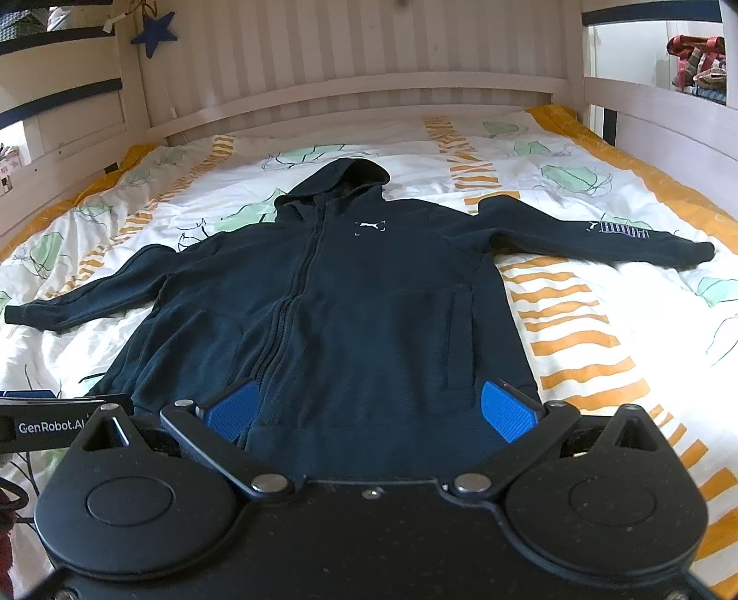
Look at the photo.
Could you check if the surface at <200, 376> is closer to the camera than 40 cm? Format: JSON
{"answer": true}

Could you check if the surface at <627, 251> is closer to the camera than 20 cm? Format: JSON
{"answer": false}

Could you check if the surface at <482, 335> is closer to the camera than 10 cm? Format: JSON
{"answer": false}

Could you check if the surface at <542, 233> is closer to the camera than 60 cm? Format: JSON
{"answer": true}

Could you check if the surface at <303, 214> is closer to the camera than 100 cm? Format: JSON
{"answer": true}

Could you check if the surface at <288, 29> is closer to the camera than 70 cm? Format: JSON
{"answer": false}

